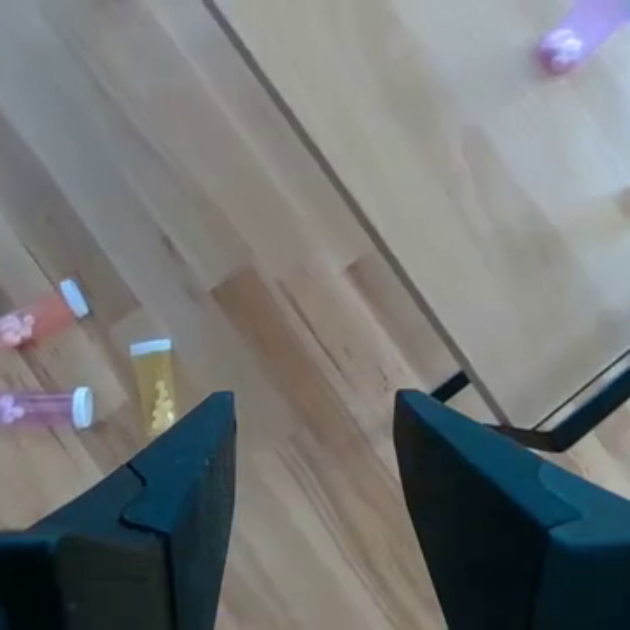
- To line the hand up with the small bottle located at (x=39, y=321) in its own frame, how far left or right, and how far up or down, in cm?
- Left 17.2 cm, then down 8.6 cm
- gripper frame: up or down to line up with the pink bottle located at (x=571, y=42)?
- Up
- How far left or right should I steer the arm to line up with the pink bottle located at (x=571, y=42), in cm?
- Right 14.0 cm
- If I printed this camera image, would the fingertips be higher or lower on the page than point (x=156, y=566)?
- Higher
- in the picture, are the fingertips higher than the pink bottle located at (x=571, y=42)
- No
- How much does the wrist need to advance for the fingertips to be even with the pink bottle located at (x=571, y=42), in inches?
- 8.6 in
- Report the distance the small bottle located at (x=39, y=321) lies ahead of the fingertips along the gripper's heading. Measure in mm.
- 271 mm
